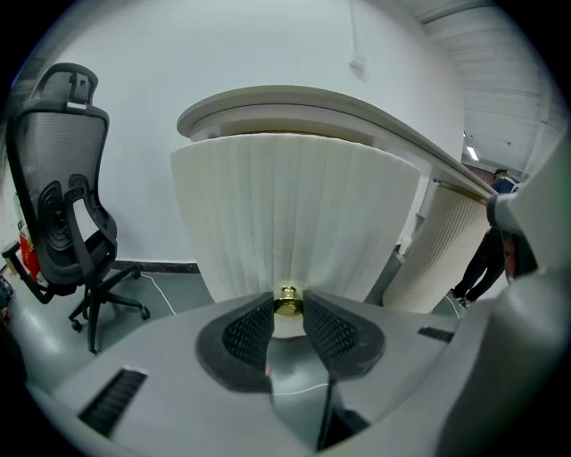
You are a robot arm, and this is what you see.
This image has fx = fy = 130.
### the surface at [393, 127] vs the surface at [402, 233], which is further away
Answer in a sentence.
I think the surface at [402, 233].

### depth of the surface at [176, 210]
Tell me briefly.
Estimated at 59.2 centimetres.

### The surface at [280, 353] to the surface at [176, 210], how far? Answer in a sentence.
I get 85.1 centimetres.

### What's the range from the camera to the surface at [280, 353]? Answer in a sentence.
I'd say 45.2 centimetres.

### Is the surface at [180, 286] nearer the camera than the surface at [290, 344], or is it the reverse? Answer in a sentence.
The nearer one is the surface at [290, 344].

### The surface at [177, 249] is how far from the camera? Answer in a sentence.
It's 70.7 centimetres away.

